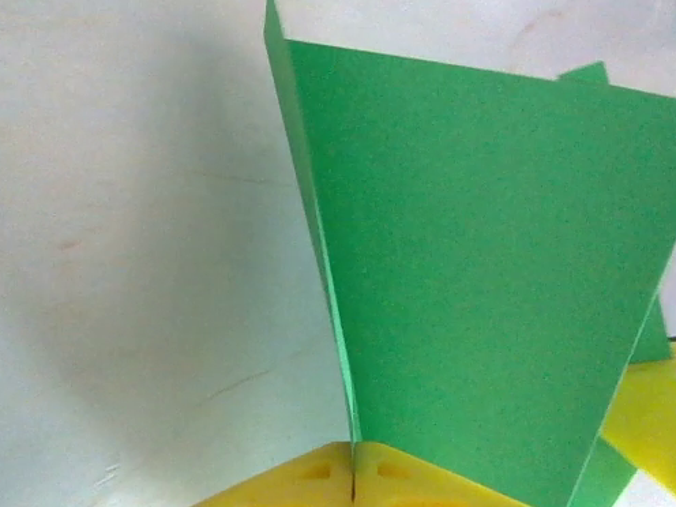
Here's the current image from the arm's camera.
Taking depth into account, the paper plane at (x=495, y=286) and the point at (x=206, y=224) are 6 cm apart.
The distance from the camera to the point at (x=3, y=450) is 9 cm.
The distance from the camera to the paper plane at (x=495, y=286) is 10 cm.
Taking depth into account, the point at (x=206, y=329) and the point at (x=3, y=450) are 4 cm apart.
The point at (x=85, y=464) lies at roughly 10 cm from the camera.
